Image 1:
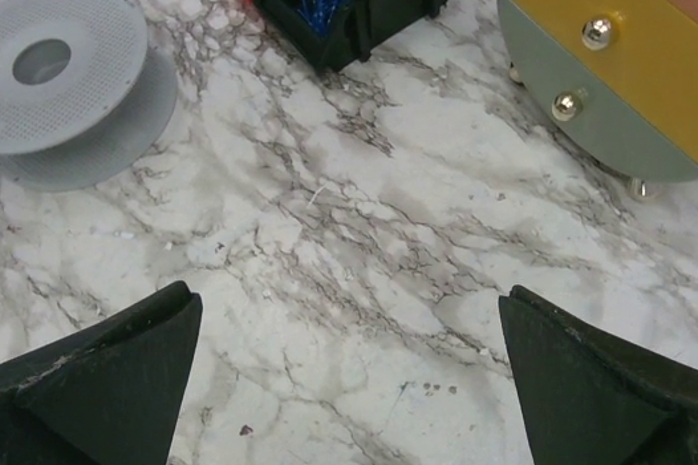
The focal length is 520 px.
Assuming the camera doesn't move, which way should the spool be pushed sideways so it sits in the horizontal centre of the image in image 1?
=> right
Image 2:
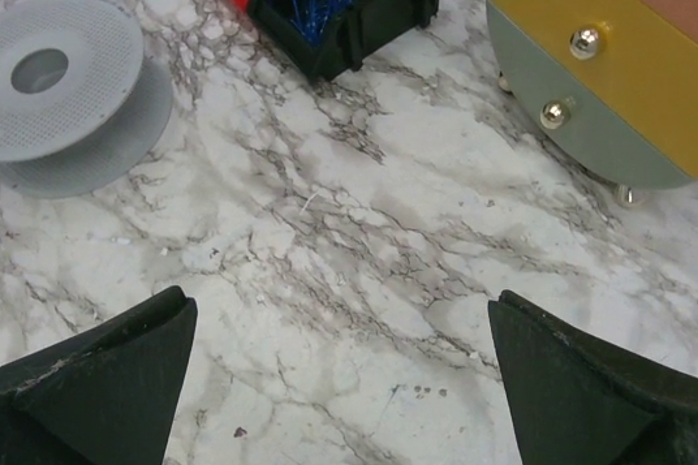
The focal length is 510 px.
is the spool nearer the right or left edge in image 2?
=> left
